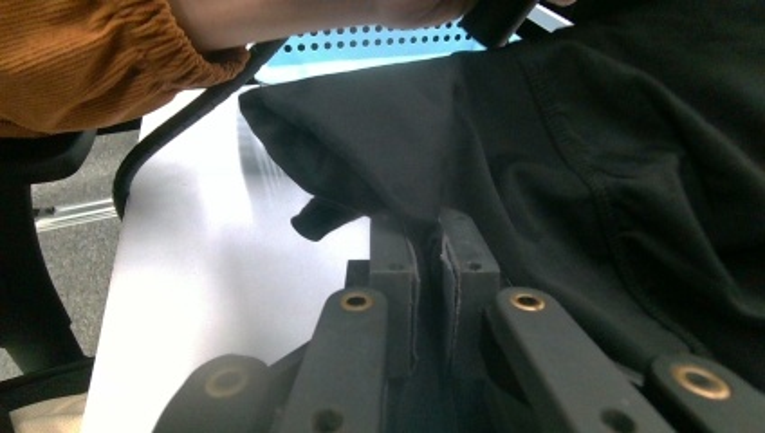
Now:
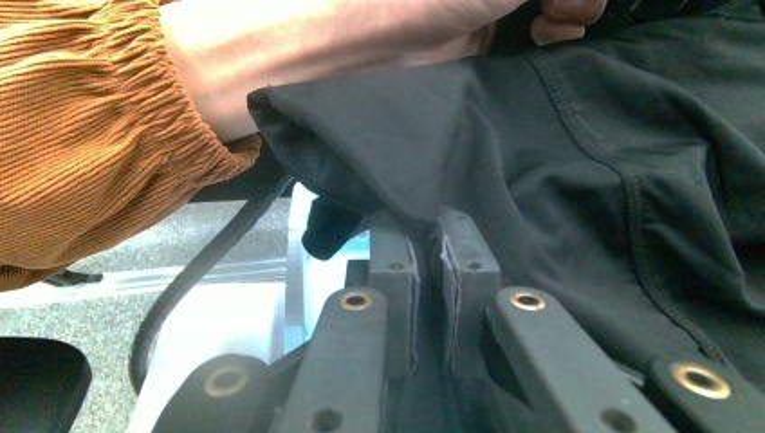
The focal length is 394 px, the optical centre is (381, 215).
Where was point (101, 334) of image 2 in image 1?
[67, 259]
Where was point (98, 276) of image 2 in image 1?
[50, 210]
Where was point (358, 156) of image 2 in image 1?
moved
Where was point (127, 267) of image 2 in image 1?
[79, 200]
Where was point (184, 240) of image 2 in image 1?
hidden
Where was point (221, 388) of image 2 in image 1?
on the gripper
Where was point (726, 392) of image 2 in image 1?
on the gripper
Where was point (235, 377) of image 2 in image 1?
on the gripper
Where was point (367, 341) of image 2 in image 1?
on the gripper
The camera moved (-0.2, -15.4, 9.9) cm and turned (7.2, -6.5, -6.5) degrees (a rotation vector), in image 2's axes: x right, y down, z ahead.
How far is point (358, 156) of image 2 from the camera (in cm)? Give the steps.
Same point in image 1: it moved, so can't triangulate
Depth by eye ≈ 10.7 cm
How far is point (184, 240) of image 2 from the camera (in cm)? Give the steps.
Same point in image 1: hidden, so can't triangulate
Depth by eye ≈ 135.0 cm
